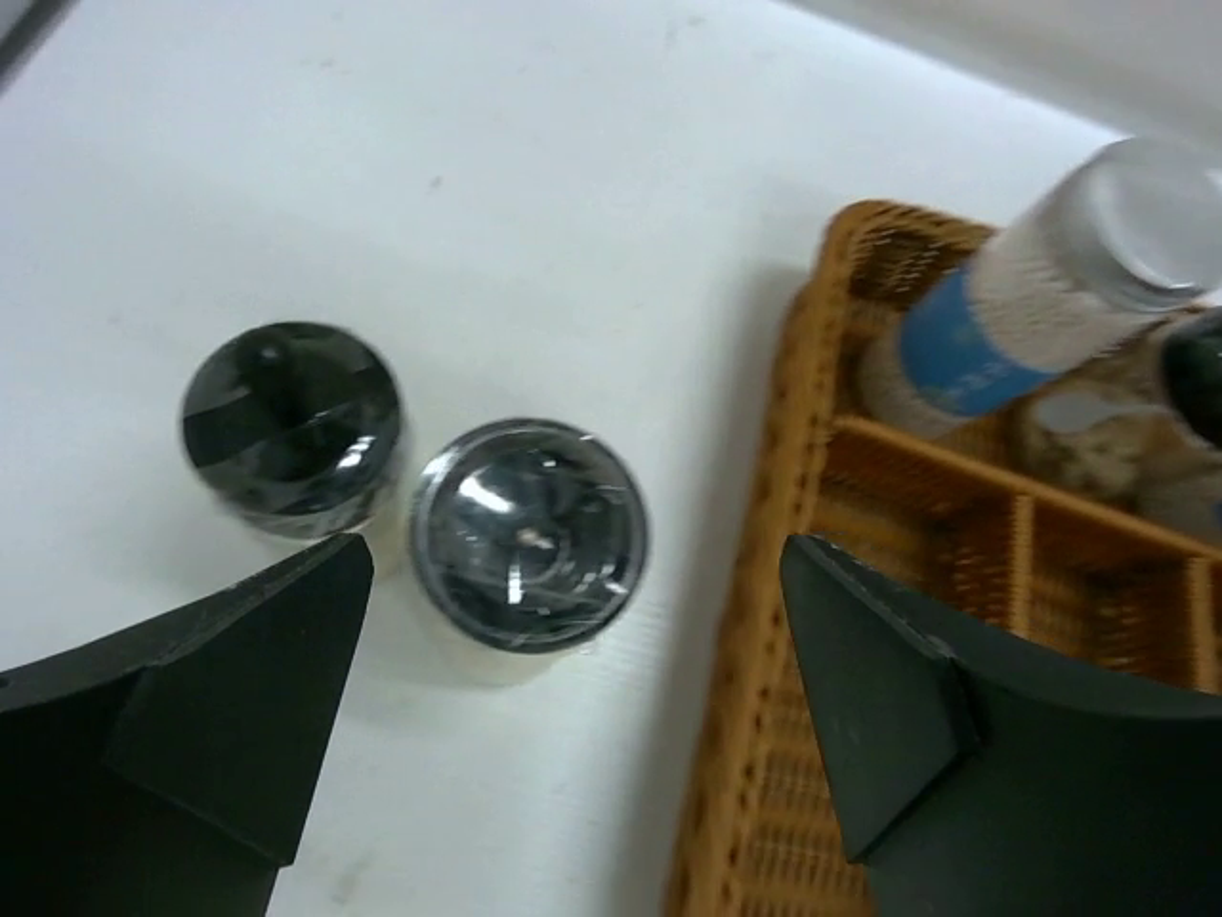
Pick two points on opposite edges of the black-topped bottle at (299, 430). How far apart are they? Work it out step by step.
Real span ≈ 5.9 cm
Opposite edges: (189, 458), (400, 405)
Span in the image = √((400 − 189)² + (458 − 405)²) = 218 px
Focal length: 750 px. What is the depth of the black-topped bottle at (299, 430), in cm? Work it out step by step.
Depth = focal length × real span / span in the image = 750 × 5.9 / 218 = 20.3 cm
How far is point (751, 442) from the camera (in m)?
0.36
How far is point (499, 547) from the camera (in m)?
0.19
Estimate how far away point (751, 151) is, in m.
0.43
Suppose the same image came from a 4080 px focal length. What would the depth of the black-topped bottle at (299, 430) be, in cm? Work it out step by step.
Depth = focal length × real span / span in the image = 4080 × 5.9 / 218 = 110.4 cm
